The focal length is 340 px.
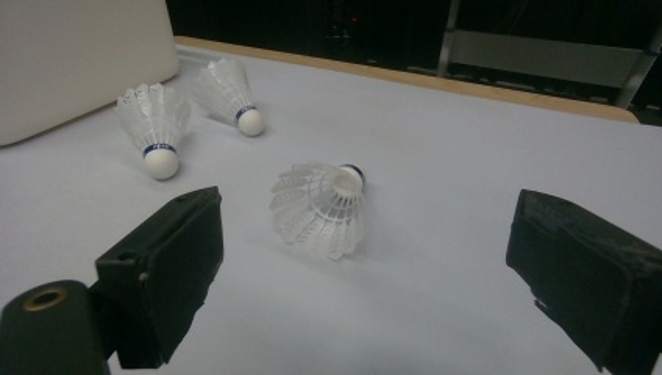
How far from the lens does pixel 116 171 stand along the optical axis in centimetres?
29.4

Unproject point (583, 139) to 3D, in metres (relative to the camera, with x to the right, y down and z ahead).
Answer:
(0.254, -0.048, 0.337)

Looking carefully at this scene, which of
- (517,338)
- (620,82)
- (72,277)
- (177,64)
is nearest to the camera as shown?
(517,338)

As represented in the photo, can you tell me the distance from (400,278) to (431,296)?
0.067 feet

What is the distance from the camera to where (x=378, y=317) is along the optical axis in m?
0.188

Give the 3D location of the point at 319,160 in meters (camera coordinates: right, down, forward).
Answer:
(-0.009, -0.025, 0.309)

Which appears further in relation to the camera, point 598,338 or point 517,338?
point 517,338

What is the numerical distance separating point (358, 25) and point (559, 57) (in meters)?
1.050

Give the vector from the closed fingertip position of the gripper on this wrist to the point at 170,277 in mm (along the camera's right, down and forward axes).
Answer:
(-41, 10, -44)

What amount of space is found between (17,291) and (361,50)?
210.6 cm

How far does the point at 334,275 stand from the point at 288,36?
1.627 meters

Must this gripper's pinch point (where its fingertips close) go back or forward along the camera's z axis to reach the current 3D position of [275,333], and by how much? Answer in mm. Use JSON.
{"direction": "forward", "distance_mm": 68}

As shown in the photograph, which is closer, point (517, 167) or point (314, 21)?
point (517, 167)

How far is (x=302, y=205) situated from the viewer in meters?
0.235

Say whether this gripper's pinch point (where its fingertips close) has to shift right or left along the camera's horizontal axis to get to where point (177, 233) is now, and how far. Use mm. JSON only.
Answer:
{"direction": "left", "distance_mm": 41}

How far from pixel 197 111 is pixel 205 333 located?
0.902ft

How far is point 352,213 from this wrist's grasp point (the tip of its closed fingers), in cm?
12.0

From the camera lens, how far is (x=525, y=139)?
33.7 cm

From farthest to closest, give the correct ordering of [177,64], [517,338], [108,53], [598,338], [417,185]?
1. [177,64]
2. [108,53]
3. [417,185]
4. [517,338]
5. [598,338]

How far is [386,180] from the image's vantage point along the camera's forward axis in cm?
28.5

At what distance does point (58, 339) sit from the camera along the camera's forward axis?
1.99 inches

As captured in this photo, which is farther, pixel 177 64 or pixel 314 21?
pixel 314 21

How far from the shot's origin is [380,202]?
0.861 ft

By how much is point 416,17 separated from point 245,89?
1.594 meters

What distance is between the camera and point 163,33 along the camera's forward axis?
16.46 inches

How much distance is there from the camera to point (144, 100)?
291mm

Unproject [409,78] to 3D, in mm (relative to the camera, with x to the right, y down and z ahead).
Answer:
(123, -167, 518)
